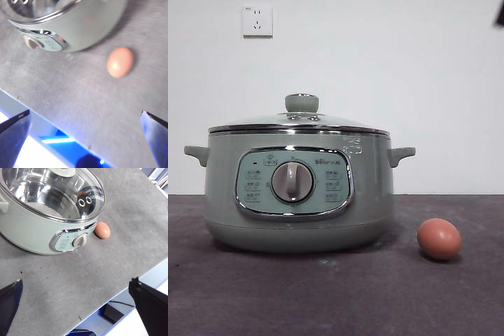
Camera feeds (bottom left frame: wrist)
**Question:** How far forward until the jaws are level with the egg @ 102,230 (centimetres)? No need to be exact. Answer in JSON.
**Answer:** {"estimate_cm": 36}

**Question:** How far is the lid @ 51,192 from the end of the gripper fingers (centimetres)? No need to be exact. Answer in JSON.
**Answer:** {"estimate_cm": 37}

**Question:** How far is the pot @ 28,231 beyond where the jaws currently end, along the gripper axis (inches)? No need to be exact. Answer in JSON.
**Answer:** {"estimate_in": 7}

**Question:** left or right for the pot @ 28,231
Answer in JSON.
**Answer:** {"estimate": "left"}

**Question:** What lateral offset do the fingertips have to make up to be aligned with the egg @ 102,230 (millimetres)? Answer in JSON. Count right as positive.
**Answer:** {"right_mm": 79}

